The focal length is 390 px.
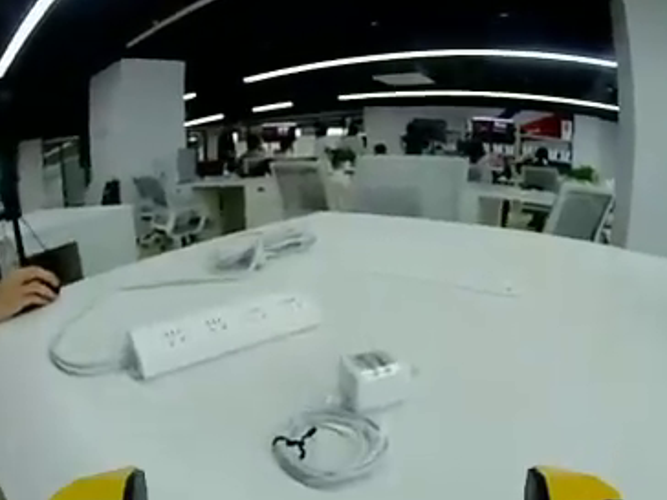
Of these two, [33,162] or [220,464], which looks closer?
[220,464]

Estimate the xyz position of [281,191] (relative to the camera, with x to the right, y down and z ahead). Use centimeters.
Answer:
(-32.7, -37.5, 242.1)

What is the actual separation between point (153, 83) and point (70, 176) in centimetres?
172.7

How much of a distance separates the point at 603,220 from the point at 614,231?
3.850 feet

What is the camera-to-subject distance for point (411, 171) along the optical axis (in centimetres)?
136.8

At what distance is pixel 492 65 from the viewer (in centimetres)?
487.4

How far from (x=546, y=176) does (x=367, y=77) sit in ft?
9.794

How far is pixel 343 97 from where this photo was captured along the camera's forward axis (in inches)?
217.30

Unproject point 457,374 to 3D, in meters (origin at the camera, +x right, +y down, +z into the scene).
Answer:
(0.114, 0.111, 0.328)

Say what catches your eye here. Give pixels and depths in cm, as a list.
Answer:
- charger [372,380]: 27.0 cm

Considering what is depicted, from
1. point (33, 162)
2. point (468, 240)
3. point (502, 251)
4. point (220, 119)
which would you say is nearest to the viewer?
point (502, 251)

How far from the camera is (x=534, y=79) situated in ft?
15.627

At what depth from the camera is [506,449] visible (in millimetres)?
225

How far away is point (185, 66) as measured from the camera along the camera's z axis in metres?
5.204

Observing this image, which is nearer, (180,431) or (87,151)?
(180,431)

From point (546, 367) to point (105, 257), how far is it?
2332 mm

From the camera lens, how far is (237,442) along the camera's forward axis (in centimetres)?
24.4

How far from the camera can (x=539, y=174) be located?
151.82 inches
